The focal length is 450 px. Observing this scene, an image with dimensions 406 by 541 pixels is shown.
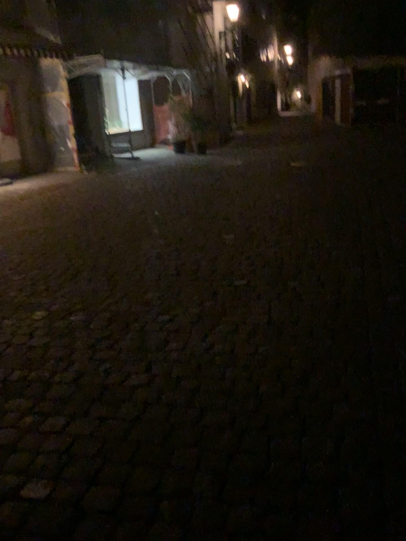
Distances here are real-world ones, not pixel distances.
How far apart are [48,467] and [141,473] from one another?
415 mm

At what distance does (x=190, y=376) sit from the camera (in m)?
2.42

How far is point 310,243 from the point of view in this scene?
13.7ft

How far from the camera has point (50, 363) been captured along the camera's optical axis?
272 centimetres

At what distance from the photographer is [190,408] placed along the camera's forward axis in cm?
217

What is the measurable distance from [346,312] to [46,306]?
2223 mm

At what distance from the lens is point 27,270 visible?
14.4 feet

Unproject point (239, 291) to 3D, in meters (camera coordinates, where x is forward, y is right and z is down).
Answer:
(3.36, 0.27, 0.20)

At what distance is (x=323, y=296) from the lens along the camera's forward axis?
123 inches

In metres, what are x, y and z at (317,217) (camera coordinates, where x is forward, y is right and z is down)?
(4.94, 1.26, -0.51)

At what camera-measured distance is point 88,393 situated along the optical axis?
2387 mm

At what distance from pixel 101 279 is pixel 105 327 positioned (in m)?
0.96

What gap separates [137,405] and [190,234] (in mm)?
2871

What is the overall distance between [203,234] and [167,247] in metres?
0.48

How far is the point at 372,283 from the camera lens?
321 centimetres

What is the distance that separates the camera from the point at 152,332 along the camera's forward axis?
2930 mm

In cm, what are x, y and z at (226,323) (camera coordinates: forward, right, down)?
(292, 16, 38)
